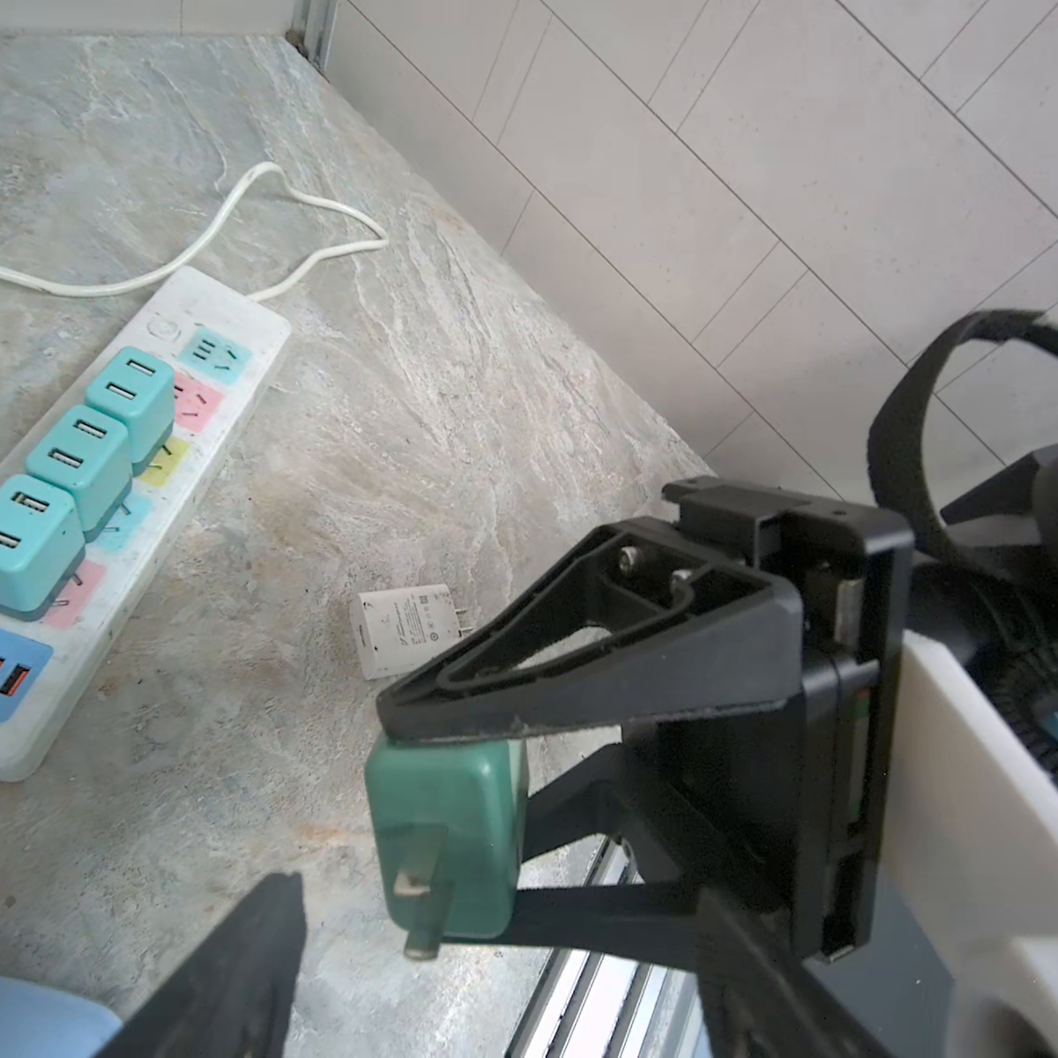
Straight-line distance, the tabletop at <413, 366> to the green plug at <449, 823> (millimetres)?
423mm
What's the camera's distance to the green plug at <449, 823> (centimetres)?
12.5cm
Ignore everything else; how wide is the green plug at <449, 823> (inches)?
1.2in
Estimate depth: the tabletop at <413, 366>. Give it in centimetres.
49.3cm
